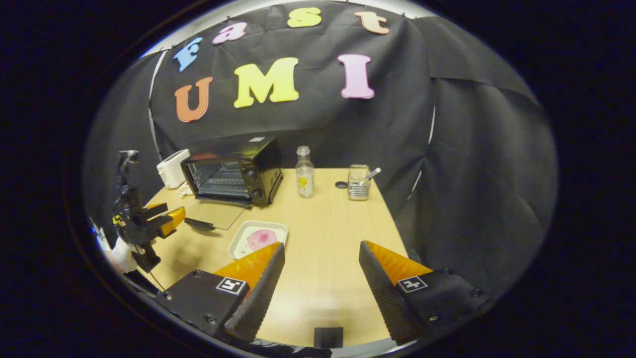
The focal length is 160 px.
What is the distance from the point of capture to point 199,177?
522 mm

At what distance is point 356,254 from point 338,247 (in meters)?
0.049

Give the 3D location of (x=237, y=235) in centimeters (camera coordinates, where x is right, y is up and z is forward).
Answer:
(-23.2, -16.9, 39.0)

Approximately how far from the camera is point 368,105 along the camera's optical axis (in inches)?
26.25

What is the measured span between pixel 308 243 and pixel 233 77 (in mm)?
949

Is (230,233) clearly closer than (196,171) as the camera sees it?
Yes

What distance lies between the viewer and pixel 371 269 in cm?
10.2

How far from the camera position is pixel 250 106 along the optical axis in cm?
68.2

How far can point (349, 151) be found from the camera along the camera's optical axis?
79.5 centimetres

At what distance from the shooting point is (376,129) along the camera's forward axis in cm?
72.4

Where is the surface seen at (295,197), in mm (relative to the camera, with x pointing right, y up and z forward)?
(-86, -59, 568)

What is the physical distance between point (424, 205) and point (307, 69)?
1.046 meters

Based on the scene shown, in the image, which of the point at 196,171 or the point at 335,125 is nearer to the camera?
the point at 196,171

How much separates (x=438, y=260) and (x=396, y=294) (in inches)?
33.98

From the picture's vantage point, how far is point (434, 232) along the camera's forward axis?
2.154ft

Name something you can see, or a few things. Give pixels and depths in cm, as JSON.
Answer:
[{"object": "food", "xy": [261, 238], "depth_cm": 39.4}]

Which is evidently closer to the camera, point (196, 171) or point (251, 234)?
point (251, 234)

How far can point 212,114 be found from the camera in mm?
676
